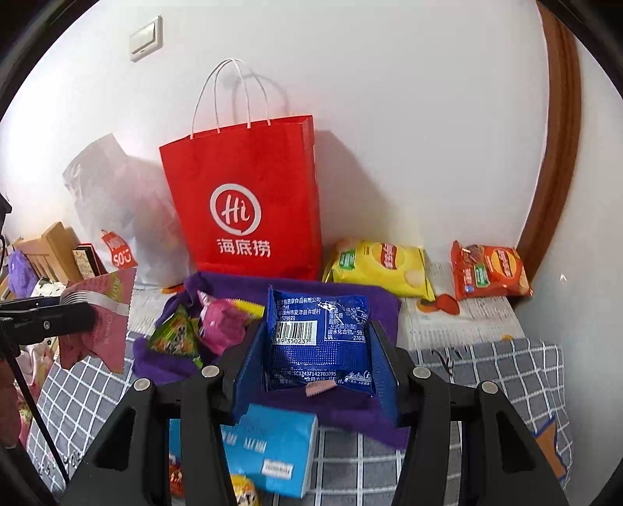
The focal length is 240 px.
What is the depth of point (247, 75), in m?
0.285
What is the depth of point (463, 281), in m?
0.372
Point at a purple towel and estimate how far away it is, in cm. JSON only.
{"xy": [161, 366], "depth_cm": 25.3}
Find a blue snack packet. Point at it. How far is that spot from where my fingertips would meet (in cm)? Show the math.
Where the fingertips would meet: pixel (318, 331), depth: about 12.9 cm
Blue snack packet: pixel (316, 336), depth: about 10.6 cm
Forward = object depth - fingertip depth = 10.6 - 12.9 = -2.3 cm
Right of the fingertips: about -0.1 cm
Down from the fingertips: about -0.4 cm
Straight-line distance = sqrt(forward^2 + right^2 + down^2) = sqrt((-2.3)^2 + (-0.1)^2 + (-0.4)^2) = 2.3 cm
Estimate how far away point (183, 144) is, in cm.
26.7
